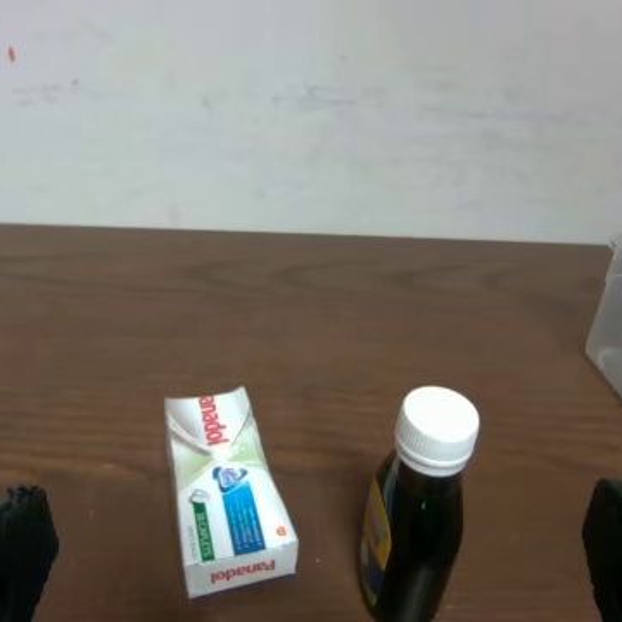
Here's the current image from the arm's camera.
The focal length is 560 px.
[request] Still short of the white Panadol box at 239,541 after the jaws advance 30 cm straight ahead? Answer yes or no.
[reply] No
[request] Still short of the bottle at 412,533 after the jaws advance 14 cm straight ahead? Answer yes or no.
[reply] No
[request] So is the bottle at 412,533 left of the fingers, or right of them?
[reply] In the photo, the bottle at 412,533 is found to the right of the gripper.
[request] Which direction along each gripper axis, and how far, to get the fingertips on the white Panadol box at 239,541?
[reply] In gripper coordinates, the offset from the fingertips to the white Panadol box at 239,541 is 29 mm to the left, 128 mm down and 107 mm forward.
